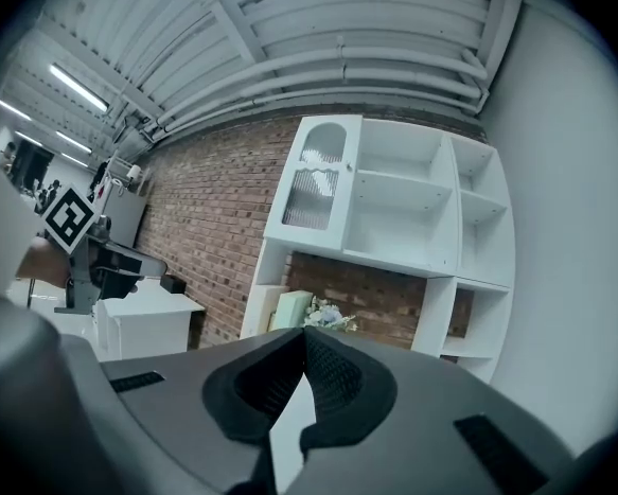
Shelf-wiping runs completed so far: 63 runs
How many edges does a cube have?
A cube has 12 edges.

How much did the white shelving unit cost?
Can't tell from the photo

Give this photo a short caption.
Gripper facing a white cabinet by a brick wall

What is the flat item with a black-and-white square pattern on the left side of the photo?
A printed visual marker

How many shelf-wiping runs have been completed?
So far, 63 runs have been completed.

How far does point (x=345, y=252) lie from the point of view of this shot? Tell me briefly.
Point (x=345, y=252) sits about 0.527 metres away.

